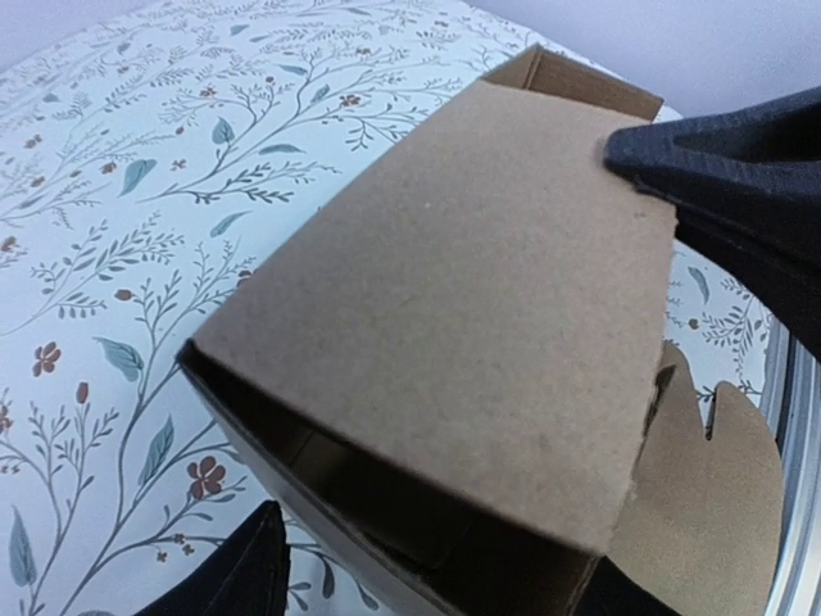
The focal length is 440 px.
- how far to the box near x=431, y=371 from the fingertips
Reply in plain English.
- Straight-line range from the fingertips to the box near x=431, y=371: 60 millimetres.
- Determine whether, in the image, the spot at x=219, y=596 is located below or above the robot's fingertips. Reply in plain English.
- The spot at x=219, y=596 appears below the robot's fingertips in the image.
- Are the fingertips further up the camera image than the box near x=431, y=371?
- No.
